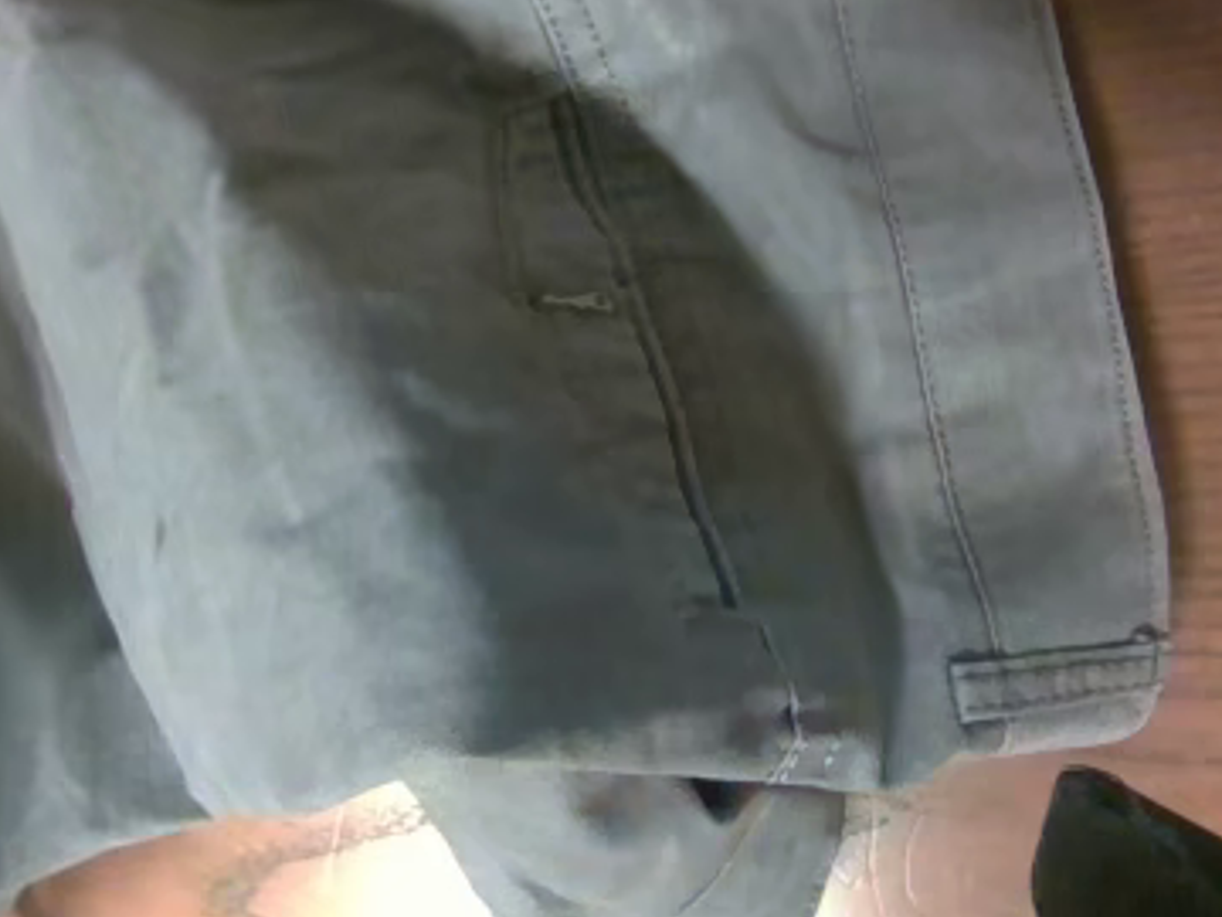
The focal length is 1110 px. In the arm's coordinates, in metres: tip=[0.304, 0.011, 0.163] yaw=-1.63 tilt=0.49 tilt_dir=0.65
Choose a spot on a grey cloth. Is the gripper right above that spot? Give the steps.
Grey cloth: at (276, 344)
Going straight down, the gripper lands at: (737, 566)
Error right in the image: about -0.067 m
Error up in the image: about 0.048 m
Image right, in the arm's axes = (cos(yaw), sin(yaw)) = (cos(-1.63), sin(-1.63)) = (-0.059, -0.998)
Image up, in the arm's axes = (-sin(yaw), cos(yaw)) = (0.998, -0.059)
Move = error right * image right + error up * image up = -0.067 * (-0.059, -0.998) + 0.048 * (0.998, -0.059) = (0.052, 0.064) m
New position = tip + move = (0.304, 0.011) + (0.052, 0.064) = (0.356, 0.075) m
Length of the move = sqrt(0.052^2 + 0.064^2) = 0.082 m
Lined up (within 0.02 m)? 0.082 >= 0.02, so no
